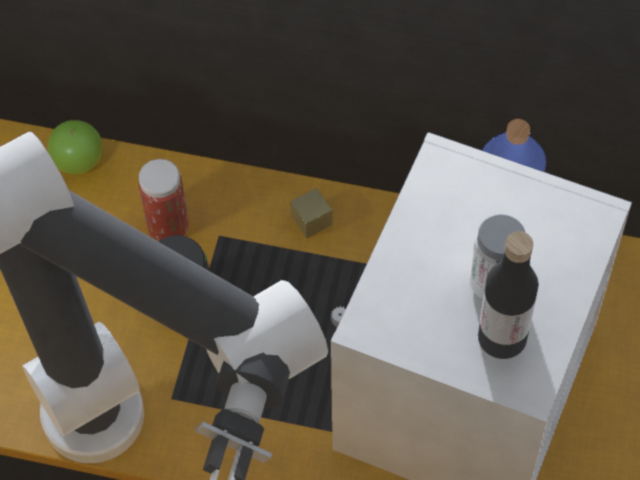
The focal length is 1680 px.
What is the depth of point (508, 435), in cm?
205.7
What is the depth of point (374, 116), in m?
2.872
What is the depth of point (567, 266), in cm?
208.3
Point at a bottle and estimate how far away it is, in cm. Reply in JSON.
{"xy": [509, 300], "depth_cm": 189.6}
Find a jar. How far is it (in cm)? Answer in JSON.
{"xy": [163, 199], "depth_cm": 239.0}
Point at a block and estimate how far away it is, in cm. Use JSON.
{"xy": [311, 213], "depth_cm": 246.9}
